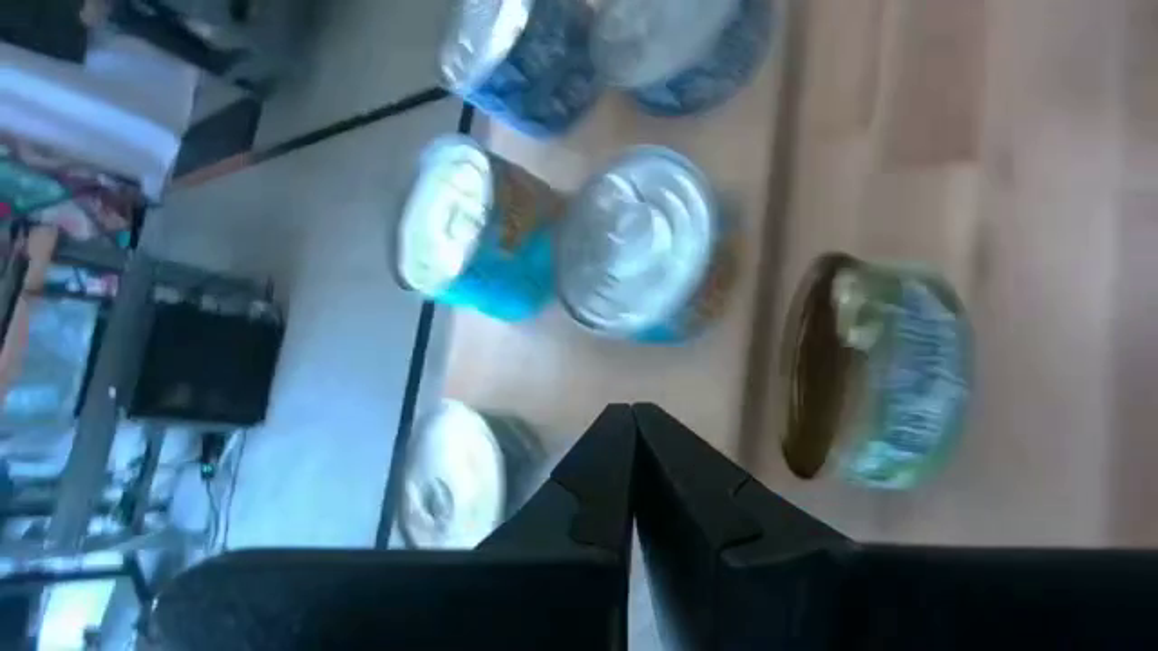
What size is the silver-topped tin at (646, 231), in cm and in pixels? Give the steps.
Real size ≈ 8.6 cm
Edge pixels: (640, 340), (652, 146)
Size in pixels = √((652 − 640)² + (340 − 146)²) = 194 px
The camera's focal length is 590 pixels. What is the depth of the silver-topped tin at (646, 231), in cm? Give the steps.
Depth = focal length × real size / size in pixels = 590 × 8.6 / 194 = 26.2 cm
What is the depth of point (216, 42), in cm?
320.2
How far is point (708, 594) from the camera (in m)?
0.063
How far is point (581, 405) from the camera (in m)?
0.297
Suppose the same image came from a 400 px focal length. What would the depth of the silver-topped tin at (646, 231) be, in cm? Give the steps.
Depth = focal length × real size / size in pixels = 400 × 8.6 / 194 = 17.7 cm
